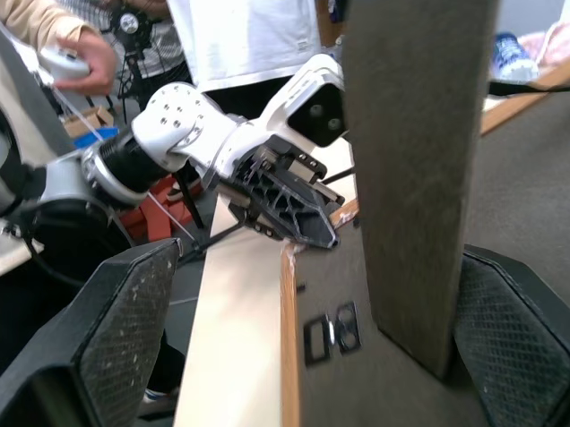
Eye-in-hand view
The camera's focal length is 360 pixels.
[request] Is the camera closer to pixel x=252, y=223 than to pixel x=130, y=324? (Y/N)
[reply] N
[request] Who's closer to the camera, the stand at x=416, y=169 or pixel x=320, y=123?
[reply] the stand at x=416, y=169
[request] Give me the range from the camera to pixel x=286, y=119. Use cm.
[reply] about 22.0 centimeters
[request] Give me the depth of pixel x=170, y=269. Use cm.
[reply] about 9.2 centimeters
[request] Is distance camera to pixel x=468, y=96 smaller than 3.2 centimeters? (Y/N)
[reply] N
